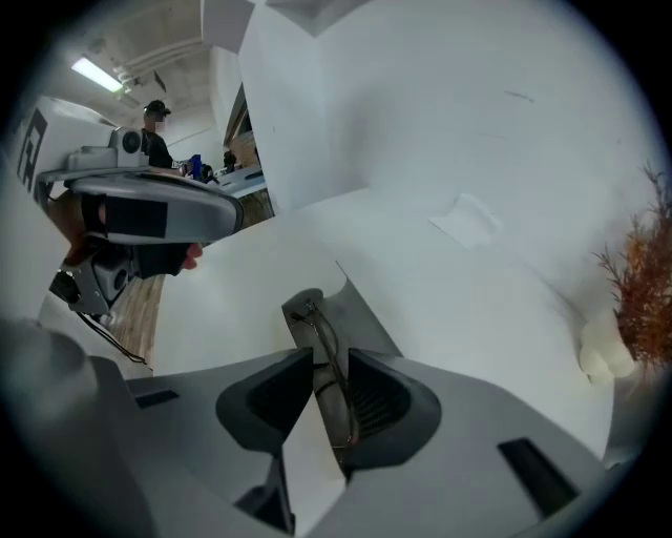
The depth of pixel <391, 294> is 7.6 inches.
From the lens, pixel <299, 277> is about 8.9 inches away.
Of the two, pixel <473, 191> and pixel <202, 311>, the one nearest the camera is pixel <202, 311>.
The distance between the lens and pixel <301, 179> is 22.4 inches.
